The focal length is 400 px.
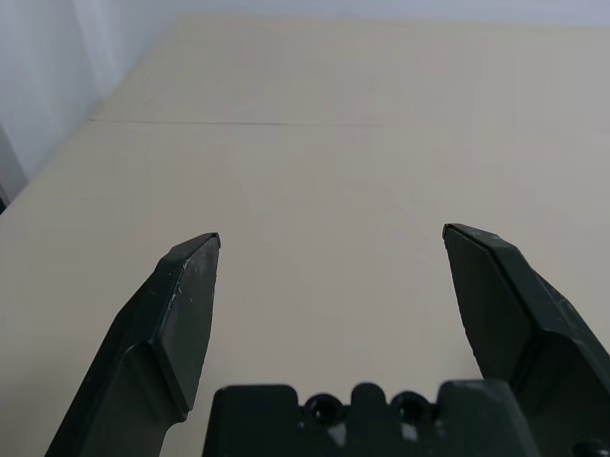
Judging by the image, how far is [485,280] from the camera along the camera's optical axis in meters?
0.10

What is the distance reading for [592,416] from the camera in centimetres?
6.7

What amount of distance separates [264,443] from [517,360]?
56 mm

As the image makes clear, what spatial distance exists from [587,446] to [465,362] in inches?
7.86

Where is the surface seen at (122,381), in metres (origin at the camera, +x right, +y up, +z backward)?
(-0.034, -0.028, -0.072)

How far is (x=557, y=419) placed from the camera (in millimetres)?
74

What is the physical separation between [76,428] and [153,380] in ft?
0.06

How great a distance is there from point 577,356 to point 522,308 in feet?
0.04

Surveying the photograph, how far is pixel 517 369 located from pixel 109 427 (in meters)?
0.08

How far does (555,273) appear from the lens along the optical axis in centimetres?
31.7

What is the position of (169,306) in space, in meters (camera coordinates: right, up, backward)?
(-0.029, -0.017, -0.085)

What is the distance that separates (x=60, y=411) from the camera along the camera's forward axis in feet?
0.67

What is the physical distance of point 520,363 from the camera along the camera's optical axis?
8.1 cm

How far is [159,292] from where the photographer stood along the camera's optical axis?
88mm

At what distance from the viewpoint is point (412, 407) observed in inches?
2.51

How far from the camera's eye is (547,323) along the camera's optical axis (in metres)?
0.08

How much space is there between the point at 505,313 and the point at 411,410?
3.8 centimetres

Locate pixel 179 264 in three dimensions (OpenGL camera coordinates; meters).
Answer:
(-0.031, -0.009, -0.097)
